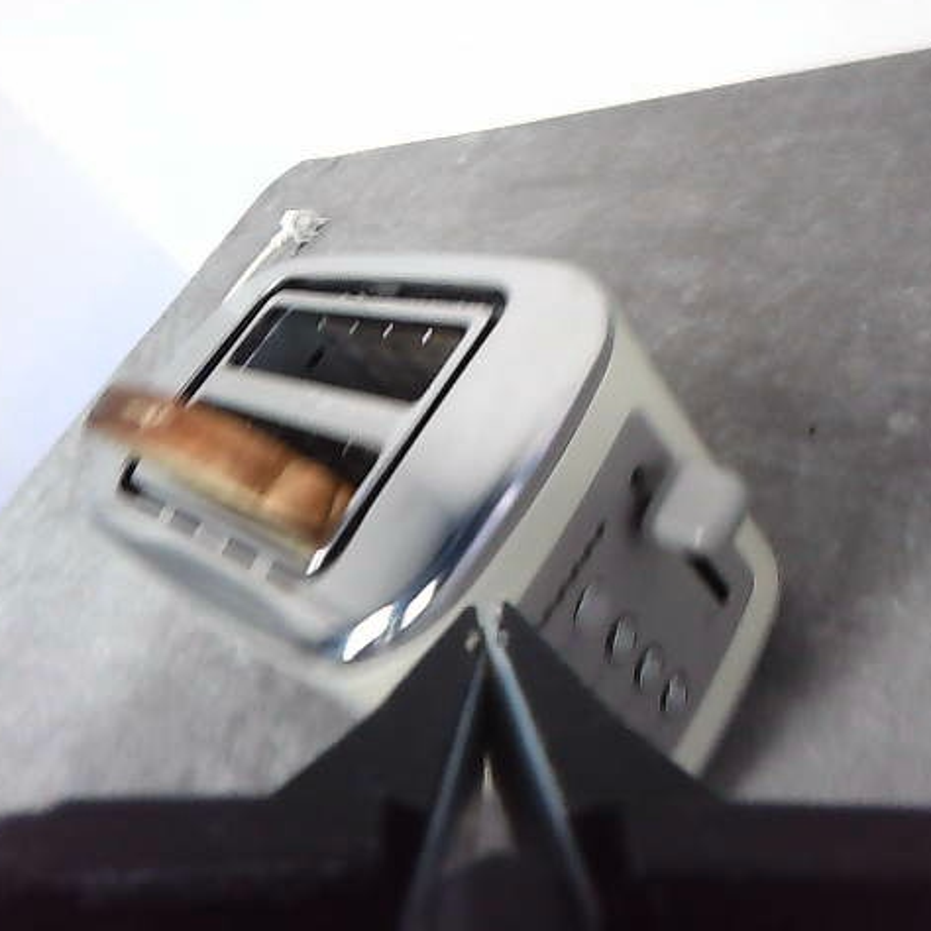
(1) To slide the bread seen at (x=228, y=470) horizontally in the image until it touches the button seen at (x=704, y=507), which way does the bread seen at (x=228, y=470) move, left or right?
Solution: right
(2) To separate the button seen at (x=704, y=507) from the bread seen at (x=228, y=470) by inserting the gripper between them, on which side of the bread seen at (x=228, y=470) does it enter in the image, right or left?
Solution: right
